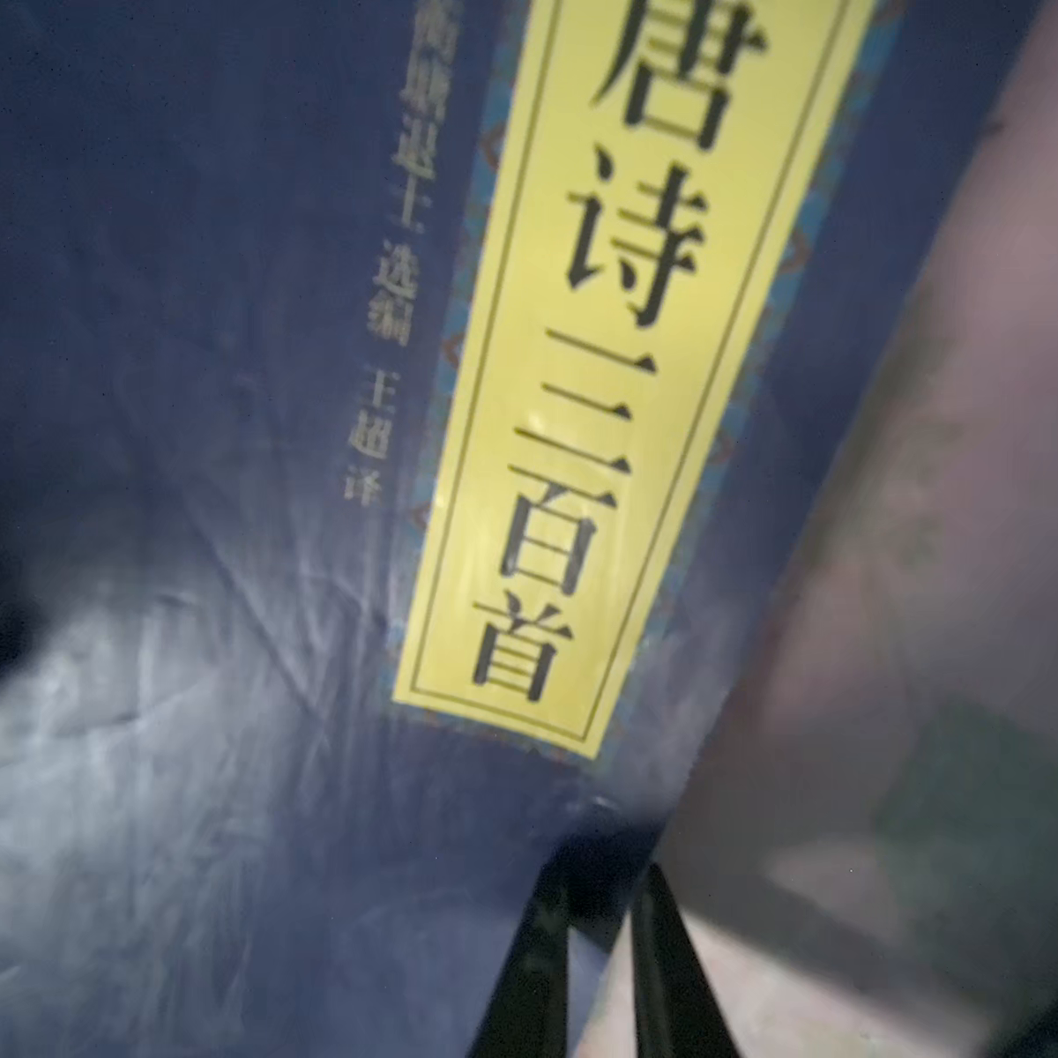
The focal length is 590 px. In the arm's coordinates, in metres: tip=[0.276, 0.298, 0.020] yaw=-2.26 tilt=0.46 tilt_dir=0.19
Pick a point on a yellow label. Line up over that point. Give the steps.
Yellow label: at (674, 100)
Where the gripper would land: (580, 876)
Error right in the picture ≈ 0.017 m
Error up in the picture ≈ 0.093 m
Picture right, in the arm's axes = (cos(yaw), sin(yaw)) = (cos(-2.26), sin(-2.26)) = (-0.636, -0.772)
Picture up, in the arm's axes = (-sin(yaw), cos(yaw)) = (0.772, -0.636)
Move = error right * picture right + error up * picture up = 0.017 * (-0.636, -0.772) + 0.093 * (0.772, -0.636) = (0.061, -0.072) m
Goal = tip + move = (0.276, 0.298) + (0.061, -0.072) = (0.337, 0.226) m
Length of the move = sqrt(0.061^2 + (-0.072)^2) = 0.094 m
Already lined up (within 0.02 m)? 0.094 >= 0.02, so no
